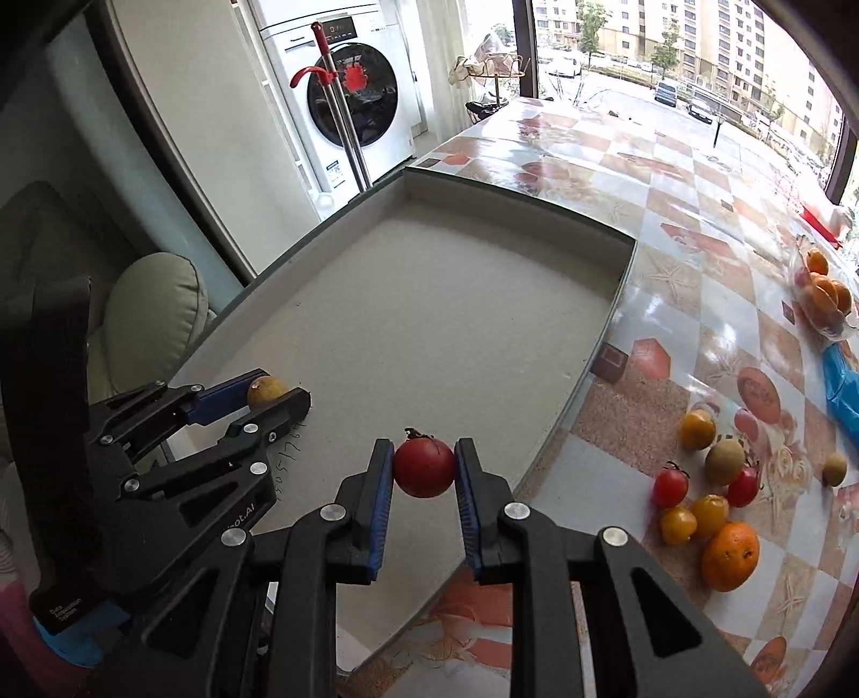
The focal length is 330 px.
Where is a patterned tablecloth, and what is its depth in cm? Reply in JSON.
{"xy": [671, 177], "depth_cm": 27.1}
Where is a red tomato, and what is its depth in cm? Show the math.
Pixel: (424, 466)
Endpoints: (410, 496), (436, 439)
Span in pixels = √((436 - 410)² + (496 - 439)²) = 63 px
Real span ≈ 2.2 cm
Depth = focal length · real span / span in pixels = 330 · 2.2 / 63 = 11.5 cm
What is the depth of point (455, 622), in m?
0.120
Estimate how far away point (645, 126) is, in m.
0.358
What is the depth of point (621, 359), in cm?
17.3
